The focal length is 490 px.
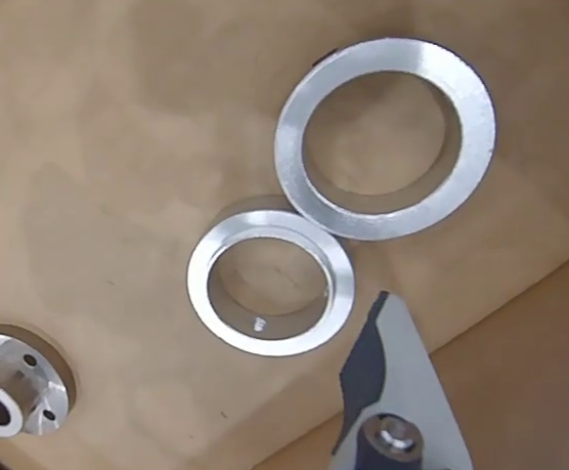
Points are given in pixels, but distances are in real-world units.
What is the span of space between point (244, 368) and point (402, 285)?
60 millimetres

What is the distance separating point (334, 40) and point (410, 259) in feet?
0.210

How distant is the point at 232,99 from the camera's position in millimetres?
143

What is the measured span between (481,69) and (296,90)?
0.044m

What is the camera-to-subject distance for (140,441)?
0.654 ft

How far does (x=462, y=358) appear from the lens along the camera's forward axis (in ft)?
0.519

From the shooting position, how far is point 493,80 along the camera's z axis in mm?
137

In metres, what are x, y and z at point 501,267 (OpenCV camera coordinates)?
(0.057, 0.009, 0.156)

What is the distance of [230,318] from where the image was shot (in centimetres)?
16.1

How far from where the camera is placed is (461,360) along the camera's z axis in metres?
0.158

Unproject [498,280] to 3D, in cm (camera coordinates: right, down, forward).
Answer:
(5.7, 1.3, 15.7)

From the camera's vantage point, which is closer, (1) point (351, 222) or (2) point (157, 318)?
(1) point (351, 222)

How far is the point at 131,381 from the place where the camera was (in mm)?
187

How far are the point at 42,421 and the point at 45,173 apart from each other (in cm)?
11.2

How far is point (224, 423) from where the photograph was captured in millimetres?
189

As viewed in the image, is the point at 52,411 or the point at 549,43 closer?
the point at 549,43

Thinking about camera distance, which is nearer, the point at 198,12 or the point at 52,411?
the point at 198,12

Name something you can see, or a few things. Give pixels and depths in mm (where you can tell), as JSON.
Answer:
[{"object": "flanged metal hub", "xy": [13, 394], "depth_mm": 172}, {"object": "large metal ring", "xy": [387, 134]}, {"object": "smaller metal ring", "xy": [268, 281]}]
